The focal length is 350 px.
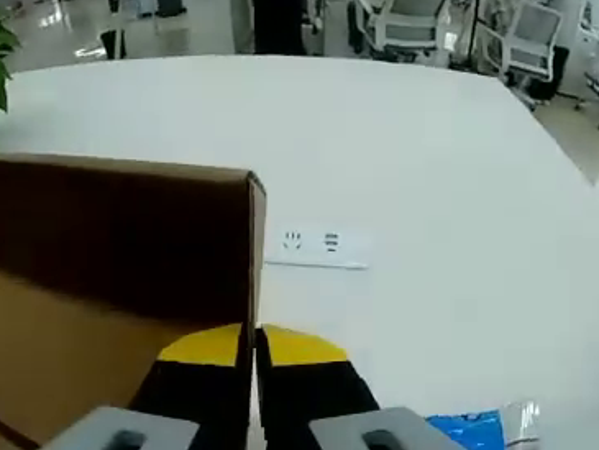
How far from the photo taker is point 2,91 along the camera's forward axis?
1.332 feet

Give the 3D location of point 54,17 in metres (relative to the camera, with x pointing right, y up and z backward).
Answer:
(-3.888, 3.279, -3.779)

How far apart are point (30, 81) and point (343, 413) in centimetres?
111.9

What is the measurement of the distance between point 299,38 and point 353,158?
7.761 ft

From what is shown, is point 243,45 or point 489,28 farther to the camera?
point 243,45

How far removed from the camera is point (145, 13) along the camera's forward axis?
3554 mm

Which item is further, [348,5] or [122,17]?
[122,17]

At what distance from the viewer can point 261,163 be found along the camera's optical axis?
468 mm

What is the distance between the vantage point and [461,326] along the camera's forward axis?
0.998 feet

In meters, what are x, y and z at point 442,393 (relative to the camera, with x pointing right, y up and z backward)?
(0.128, -0.149, -0.258)

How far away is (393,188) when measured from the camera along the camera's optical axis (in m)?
0.442

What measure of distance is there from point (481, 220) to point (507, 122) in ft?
1.112

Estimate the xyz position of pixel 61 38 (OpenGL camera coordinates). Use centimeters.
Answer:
(-325.4, 251.8, -342.5)

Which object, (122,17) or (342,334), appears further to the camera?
(122,17)

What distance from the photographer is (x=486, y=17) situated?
2.219m

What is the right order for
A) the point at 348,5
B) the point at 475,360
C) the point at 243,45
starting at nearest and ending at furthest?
the point at 475,360 → the point at 348,5 → the point at 243,45

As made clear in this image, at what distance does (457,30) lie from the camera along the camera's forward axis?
331.9cm

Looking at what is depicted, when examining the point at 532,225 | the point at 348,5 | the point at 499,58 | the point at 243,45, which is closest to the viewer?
the point at 532,225

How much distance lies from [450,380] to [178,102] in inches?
24.12

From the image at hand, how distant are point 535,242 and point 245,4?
310.7cm

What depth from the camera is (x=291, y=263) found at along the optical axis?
0.353m

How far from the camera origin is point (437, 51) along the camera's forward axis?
2.036 meters

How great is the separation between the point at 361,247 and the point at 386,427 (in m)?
0.312
